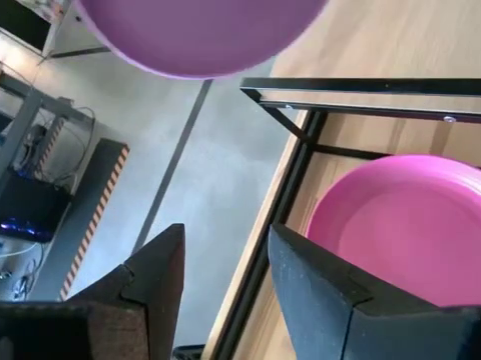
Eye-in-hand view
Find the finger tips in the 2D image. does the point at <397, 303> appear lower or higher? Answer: The point at <397, 303> is lower in the 2D image.
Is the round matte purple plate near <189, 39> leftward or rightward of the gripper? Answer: I'm going with left.
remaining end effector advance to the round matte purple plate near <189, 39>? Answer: Roughly 0.155 m.
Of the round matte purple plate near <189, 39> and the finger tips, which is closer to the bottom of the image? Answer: The finger tips are closer to the bottom edge than the round matte purple plate near <189, 39>.
